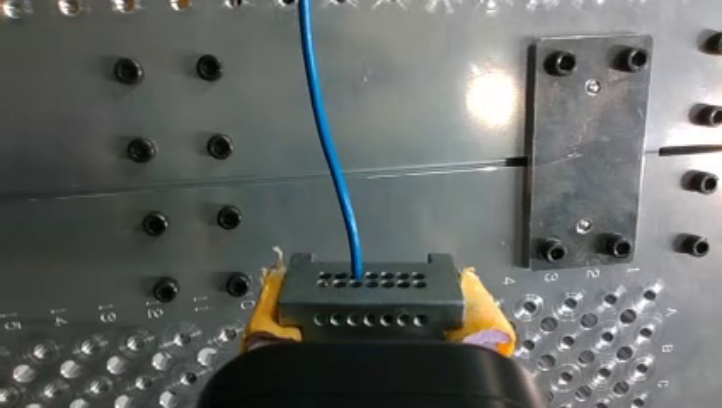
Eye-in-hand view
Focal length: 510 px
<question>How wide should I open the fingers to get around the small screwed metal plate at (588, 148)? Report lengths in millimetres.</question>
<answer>My estimate is 52 millimetres.</answer>
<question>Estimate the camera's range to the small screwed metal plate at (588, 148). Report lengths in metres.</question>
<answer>I'd say 0.220 metres.</answer>
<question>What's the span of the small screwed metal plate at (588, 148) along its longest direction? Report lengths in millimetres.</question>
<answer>That's around 100 millimetres.</answer>
